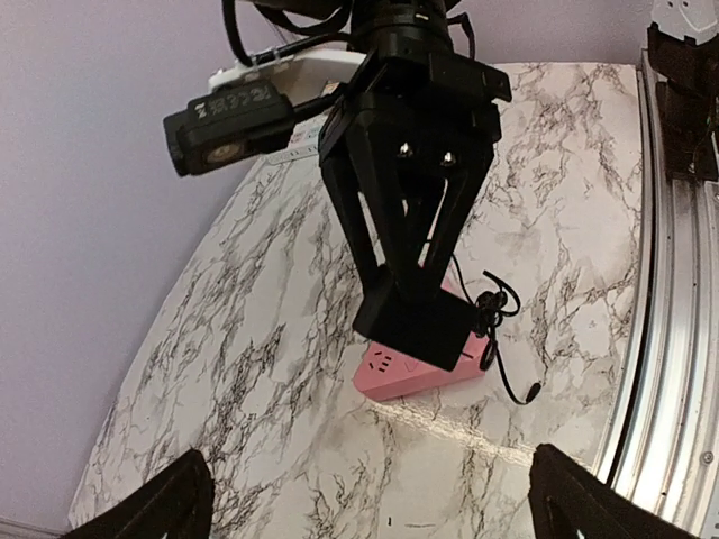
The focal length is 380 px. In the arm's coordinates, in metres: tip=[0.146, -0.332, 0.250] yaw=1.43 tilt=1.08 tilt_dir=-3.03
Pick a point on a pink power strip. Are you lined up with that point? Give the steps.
Pink power strip: at (388, 375)
Spot straight below the gripper: (494, 486)
Gap right in the picture ~ -0.081 m
Gap up in the picture ~ 0.107 m
Picture right, in the arm's axes = (cos(yaw), sin(yaw)) = (cos(1.43), sin(1.43)) = (0.140, 0.990)
Picture up, in the arm's axes = (-sin(yaw), cos(yaw)) = (-0.990, 0.140)
Move = gap right * picture right + gap up * picture up = -0.081 * (0.140, 0.990) + 0.107 * (-0.990, 0.140) = (-0.117, -0.065) m
New position = tip + move = (0.146, -0.332) + (-0.117, -0.065) = (0.029, -0.397) m
Length of the move = sqrt((-0.117)**2 + (-0.065)**2) = 0.134 m
Lined up (within 0.02 m)? 0.134 >= 0.02, so no
